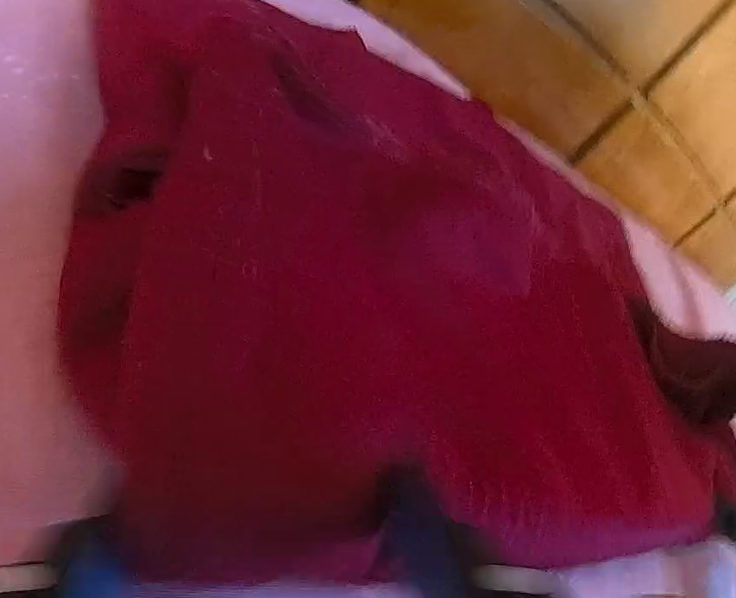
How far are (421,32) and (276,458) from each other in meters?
0.526

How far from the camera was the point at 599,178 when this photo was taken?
2.479ft

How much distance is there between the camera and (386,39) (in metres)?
0.475

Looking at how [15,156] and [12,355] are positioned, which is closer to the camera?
[12,355]

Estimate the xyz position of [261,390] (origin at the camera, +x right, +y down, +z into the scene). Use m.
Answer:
(-0.028, 0.024, 0.137)

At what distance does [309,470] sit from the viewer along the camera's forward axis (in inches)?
5.09

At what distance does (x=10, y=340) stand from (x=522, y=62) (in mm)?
615

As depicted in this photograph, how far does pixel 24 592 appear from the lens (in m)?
0.060

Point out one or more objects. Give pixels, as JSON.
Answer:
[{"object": "dark red small garment", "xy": [335, 288]}]

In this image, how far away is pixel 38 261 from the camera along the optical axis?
5.46 inches

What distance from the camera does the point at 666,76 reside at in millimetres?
607

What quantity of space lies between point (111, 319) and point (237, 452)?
0.180 ft

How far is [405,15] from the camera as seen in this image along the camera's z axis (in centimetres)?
50.7

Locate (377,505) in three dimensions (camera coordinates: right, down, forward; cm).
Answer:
(0.4, 5.3, 13.1)

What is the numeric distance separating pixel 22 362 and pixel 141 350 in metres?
0.035

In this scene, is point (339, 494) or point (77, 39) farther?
point (77, 39)

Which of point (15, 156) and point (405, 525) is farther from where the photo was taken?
point (15, 156)

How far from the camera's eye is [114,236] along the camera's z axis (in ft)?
0.489
